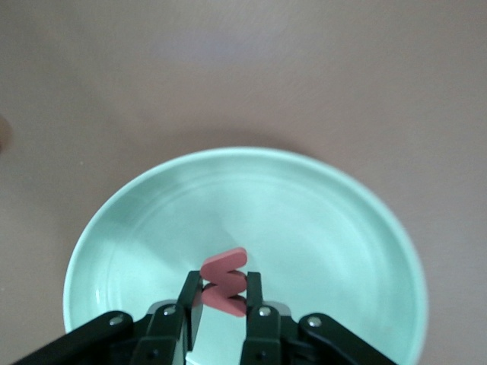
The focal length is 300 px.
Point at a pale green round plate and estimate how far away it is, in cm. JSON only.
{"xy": [330, 251], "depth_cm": 17.3}
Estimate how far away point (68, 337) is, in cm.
10.3
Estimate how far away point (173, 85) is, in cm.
16.1
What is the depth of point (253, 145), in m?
0.167
